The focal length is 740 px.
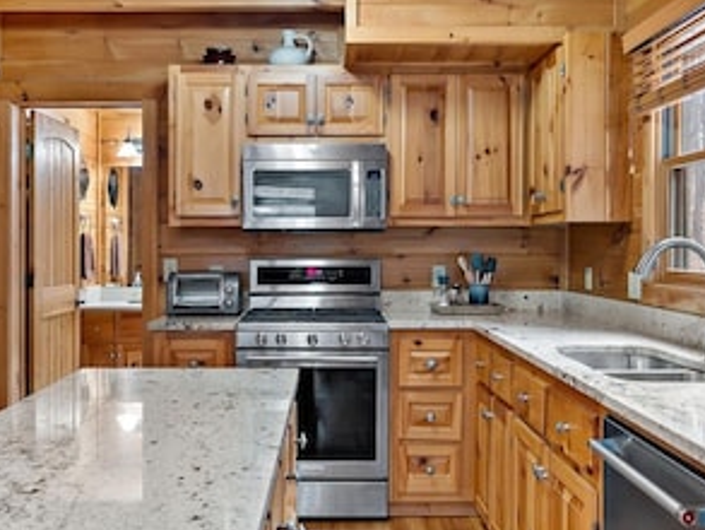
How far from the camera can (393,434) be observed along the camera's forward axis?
3464mm

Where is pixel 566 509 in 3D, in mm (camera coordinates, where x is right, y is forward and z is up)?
(611, 2111, -701)

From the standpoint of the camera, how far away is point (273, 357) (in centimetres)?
340

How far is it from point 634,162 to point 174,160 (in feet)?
7.23

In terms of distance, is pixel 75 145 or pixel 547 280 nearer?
pixel 547 280

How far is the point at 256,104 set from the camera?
149 inches

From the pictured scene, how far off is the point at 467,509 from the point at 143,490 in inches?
107

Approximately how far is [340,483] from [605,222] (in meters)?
1.70

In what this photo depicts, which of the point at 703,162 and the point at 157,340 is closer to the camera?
the point at 703,162

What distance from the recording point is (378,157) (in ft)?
12.2

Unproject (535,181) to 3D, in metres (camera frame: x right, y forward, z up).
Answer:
(0.90, 3.69, 0.41)

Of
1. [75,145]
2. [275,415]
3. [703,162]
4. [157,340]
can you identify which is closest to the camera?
[275,415]

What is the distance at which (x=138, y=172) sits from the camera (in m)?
6.19

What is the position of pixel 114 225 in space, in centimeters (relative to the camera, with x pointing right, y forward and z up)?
(-204, 625, 34)

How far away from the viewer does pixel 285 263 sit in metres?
4.01

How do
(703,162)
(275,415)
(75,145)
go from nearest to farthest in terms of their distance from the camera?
(275,415), (703,162), (75,145)

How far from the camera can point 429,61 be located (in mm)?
3745

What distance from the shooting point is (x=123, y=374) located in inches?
80.1

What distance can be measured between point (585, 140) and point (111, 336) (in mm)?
3849

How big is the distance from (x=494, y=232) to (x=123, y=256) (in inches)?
139

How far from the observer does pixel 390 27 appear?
339cm

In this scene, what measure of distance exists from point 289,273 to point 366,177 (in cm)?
70

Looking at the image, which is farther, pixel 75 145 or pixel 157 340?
pixel 75 145
